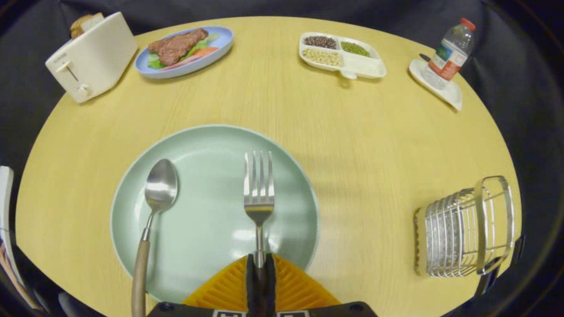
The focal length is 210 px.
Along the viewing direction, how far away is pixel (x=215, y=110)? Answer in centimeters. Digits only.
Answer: 26.1
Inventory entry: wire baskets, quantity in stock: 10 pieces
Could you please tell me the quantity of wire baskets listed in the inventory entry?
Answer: The inventory entry lists 10 pieces.
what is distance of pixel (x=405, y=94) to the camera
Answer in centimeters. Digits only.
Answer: 30.7
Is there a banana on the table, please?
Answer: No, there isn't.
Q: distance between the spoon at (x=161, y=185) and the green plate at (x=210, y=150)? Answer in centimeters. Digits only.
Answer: 6.9
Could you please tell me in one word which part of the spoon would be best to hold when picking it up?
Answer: Handle
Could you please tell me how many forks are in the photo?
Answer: There is one fork.
